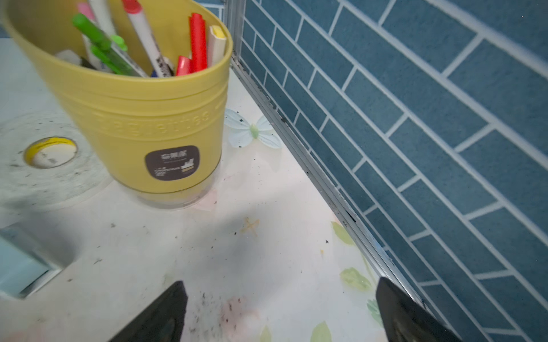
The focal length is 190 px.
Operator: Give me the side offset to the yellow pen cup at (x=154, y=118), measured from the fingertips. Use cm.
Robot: left: 7.7
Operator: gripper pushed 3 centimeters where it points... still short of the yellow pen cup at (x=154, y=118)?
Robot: Yes.
